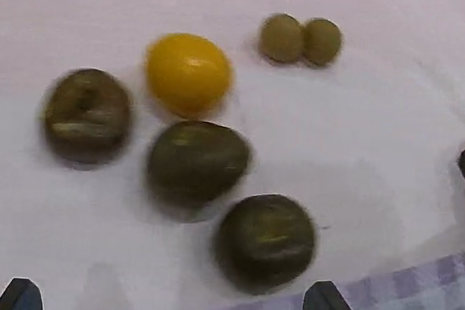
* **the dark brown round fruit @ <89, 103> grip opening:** 3.8 cm
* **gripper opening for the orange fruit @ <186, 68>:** 3.8 cm
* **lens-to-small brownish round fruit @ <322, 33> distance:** 20.9 cm
